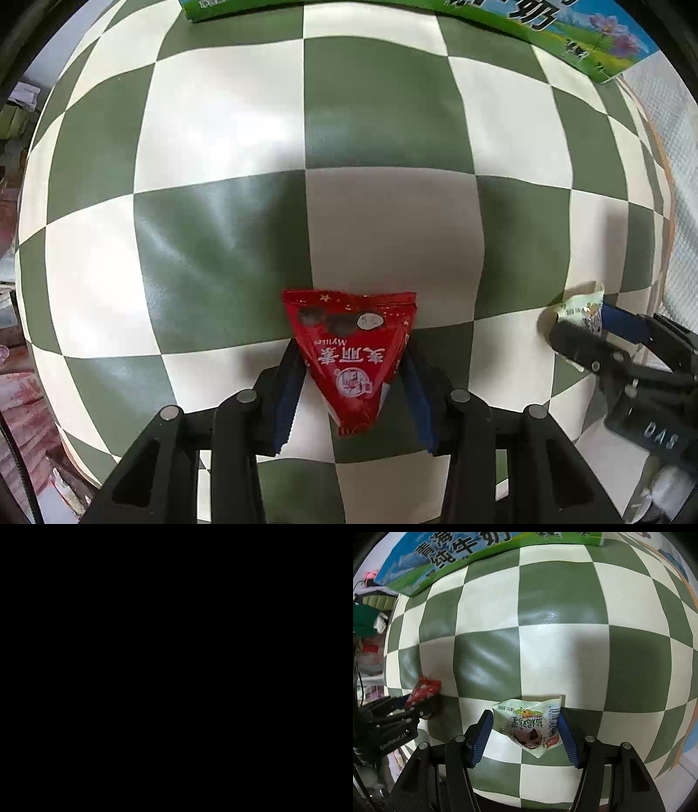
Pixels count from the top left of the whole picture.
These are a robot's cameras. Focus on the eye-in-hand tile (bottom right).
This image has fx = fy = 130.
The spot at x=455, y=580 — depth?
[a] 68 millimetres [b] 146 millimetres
[b] 146 millimetres

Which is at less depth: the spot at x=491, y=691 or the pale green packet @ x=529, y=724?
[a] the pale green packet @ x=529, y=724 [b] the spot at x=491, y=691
[a] the pale green packet @ x=529, y=724

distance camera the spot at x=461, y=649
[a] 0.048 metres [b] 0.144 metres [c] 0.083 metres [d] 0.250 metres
[b] 0.144 metres

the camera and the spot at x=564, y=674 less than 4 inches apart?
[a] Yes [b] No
[b] No

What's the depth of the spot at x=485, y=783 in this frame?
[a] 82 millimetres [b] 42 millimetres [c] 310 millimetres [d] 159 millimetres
[d] 159 millimetres

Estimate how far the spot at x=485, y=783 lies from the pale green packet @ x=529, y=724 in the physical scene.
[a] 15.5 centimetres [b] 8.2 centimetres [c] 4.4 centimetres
[a] 15.5 centimetres

